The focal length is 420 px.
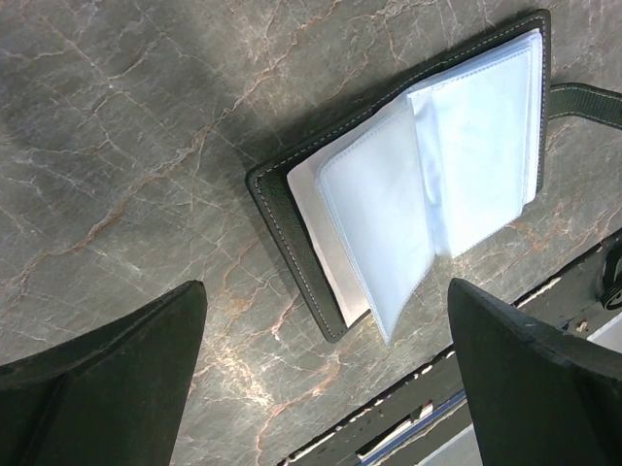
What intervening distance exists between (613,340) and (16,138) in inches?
20.37

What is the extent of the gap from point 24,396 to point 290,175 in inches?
4.47

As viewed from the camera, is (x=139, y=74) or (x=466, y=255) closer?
(x=139, y=74)

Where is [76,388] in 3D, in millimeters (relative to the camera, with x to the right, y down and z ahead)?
(-40, 27, 74)

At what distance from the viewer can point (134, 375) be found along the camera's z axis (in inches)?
3.76

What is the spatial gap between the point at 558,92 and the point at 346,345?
182mm

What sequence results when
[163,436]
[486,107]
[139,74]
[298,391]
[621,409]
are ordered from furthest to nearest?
[298,391]
[486,107]
[139,74]
[163,436]
[621,409]

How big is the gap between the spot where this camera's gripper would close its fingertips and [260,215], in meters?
0.042

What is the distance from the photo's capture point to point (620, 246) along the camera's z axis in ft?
1.083

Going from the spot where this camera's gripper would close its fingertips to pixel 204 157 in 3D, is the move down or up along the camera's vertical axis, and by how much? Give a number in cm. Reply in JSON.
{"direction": "up", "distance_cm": 4.7}

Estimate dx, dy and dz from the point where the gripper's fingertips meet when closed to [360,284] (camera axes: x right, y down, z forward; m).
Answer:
(0.018, 0.005, 0.049)

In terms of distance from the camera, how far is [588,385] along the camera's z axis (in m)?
0.066

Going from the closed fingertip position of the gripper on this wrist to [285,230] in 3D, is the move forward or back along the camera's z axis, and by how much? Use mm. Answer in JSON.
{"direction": "forward", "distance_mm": 21}

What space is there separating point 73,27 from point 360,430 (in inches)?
11.29

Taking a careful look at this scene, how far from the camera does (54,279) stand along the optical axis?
15.8 centimetres

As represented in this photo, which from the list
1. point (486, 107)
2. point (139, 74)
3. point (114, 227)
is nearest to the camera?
point (139, 74)

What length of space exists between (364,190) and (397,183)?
20mm

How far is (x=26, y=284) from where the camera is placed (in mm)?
155

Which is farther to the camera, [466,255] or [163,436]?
[466,255]

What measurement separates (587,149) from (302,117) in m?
0.196

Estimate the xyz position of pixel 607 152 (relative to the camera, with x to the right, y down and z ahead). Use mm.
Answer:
(194, -52, 264)

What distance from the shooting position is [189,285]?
136mm

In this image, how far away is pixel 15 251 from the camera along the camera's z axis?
5.84 inches

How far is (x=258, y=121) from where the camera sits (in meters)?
0.161

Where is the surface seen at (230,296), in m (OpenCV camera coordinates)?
(-0.037, 0.029, 0.196)

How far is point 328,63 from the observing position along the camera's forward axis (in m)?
0.161

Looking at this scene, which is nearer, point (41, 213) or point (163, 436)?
point (163, 436)
